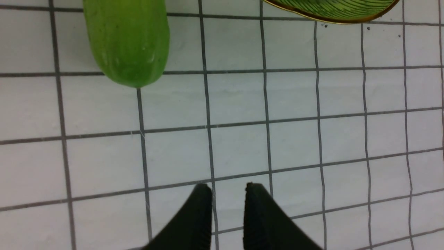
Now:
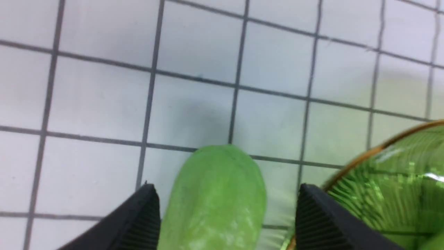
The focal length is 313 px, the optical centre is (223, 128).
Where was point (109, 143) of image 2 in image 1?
out of view
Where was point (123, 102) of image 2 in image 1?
out of view
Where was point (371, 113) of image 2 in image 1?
out of view
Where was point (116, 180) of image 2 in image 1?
out of view
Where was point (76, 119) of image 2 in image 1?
out of view
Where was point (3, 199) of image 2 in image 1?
out of view
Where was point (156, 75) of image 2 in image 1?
out of view
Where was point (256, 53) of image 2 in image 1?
out of view
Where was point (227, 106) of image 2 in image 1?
out of view
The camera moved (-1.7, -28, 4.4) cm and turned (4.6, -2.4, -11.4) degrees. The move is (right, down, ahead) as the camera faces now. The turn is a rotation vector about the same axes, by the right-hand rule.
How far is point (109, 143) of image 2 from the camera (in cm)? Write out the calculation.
Same point in image 1: out of view, so can't triangulate
Estimated depth ≈ 16.0 cm
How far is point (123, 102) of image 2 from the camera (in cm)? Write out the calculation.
Same point in image 1: out of view, so can't triangulate
Estimated depth ≈ 16.3 cm
